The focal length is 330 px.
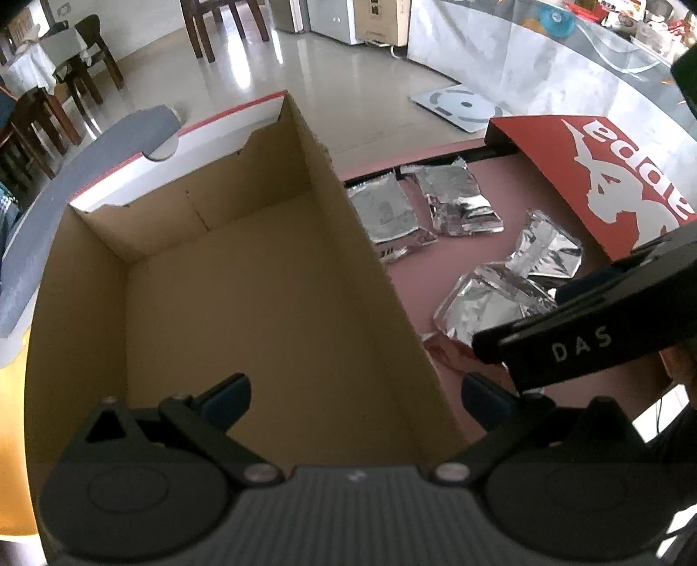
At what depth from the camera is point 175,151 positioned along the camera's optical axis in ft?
0.72

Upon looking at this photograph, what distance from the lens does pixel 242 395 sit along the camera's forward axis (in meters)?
0.13

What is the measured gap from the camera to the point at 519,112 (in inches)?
30.46

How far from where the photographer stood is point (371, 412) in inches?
8.40

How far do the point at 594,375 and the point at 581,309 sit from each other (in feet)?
0.57

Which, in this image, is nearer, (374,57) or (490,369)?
(490,369)

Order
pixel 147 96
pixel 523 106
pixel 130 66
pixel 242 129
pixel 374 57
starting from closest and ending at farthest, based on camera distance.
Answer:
pixel 242 129 < pixel 523 106 < pixel 374 57 < pixel 147 96 < pixel 130 66

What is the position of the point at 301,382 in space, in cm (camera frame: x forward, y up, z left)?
(22.8, -6.0, 3.9)

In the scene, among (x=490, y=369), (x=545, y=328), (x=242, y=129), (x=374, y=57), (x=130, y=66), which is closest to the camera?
(x=545, y=328)

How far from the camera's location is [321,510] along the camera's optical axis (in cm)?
4.8

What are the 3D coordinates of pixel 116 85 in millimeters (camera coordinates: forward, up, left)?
(1586, 1672, 1861)

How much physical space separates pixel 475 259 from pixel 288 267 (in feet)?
0.53

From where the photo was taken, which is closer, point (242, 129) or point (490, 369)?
point (490, 369)

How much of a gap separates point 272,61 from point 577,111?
1334mm

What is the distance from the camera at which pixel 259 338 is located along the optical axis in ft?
0.81

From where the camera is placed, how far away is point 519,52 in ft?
2.06

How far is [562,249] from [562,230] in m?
0.02

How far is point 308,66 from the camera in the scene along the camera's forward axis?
110.9 cm

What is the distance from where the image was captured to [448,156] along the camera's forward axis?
0.34 m

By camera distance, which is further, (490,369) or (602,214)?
(602,214)

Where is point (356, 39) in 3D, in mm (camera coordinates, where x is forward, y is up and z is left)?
(1148, 1208, -5)

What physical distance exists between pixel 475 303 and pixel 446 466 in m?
0.17

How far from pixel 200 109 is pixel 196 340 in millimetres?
1208
